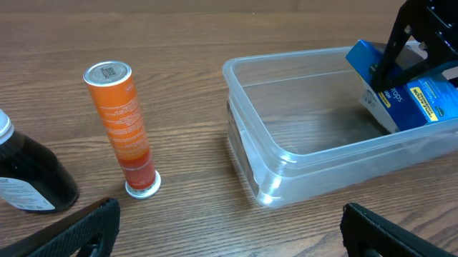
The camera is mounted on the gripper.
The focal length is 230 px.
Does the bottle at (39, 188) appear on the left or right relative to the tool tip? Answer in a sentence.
Horizontally, the bottle at (39, 188) is offset from the gripper to the left.
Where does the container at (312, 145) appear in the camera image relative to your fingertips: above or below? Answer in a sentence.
In the camera image, the container at (312, 145) is above the fingertips.
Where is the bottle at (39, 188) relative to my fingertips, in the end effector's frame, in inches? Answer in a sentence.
It's 6 inches to the left, 2 inches down and 3 inches forward in the gripper's frame.
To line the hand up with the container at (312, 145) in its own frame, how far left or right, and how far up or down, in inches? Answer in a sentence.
It's 4 inches to the right and 3 inches down in the gripper's frame.
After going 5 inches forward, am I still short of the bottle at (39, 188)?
Nope.
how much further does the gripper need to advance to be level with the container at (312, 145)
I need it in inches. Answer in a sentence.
The axial distance from the jaws to the container at (312, 145) is 7 inches.
